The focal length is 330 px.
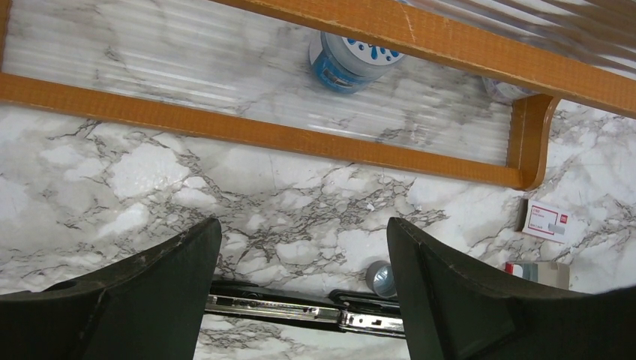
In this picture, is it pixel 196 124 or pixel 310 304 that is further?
pixel 310 304

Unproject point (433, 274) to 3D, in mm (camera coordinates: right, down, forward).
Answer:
(33, 27, 95)

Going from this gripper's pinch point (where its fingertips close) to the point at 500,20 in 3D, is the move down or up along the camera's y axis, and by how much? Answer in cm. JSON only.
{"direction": "up", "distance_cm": 10.6}

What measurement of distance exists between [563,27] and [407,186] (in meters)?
0.18

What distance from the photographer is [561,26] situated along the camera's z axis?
19.1cm

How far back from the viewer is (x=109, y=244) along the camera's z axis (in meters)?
0.26

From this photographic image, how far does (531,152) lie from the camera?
33.9 cm

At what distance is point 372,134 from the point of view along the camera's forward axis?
31.4 cm

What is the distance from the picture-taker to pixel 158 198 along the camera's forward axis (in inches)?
10.51

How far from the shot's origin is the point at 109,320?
67 mm

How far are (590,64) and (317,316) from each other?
0.27m

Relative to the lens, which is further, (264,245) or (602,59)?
(264,245)

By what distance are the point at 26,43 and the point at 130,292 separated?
274mm

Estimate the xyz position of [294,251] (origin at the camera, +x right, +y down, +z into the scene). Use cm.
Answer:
(-2.5, 6.3, 30.0)

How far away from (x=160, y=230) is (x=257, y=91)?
144 mm

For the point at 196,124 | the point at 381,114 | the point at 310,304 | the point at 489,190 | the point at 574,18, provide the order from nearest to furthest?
1. the point at 574,18
2. the point at 196,124
3. the point at 310,304
4. the point at 381,114
5. the point at 489,190

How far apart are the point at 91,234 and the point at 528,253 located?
1.463ft

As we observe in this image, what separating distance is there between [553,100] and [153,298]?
38.3 cm

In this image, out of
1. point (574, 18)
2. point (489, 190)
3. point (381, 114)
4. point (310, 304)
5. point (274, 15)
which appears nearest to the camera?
point (274, 15)

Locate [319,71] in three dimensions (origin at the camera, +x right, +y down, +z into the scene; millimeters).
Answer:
(-1, -94, 271)

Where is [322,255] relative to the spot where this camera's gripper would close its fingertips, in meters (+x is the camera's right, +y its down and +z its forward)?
(0.009, 0.049, 0.158)

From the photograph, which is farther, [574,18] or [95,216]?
[95,216]

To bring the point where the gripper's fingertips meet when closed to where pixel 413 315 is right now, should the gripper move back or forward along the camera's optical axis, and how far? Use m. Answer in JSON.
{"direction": "back", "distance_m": 0.037}

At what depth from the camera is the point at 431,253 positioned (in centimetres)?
10.0

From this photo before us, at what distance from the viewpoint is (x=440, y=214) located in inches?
13.55

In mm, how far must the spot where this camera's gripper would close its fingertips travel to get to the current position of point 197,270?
51

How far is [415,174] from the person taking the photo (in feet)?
1.10
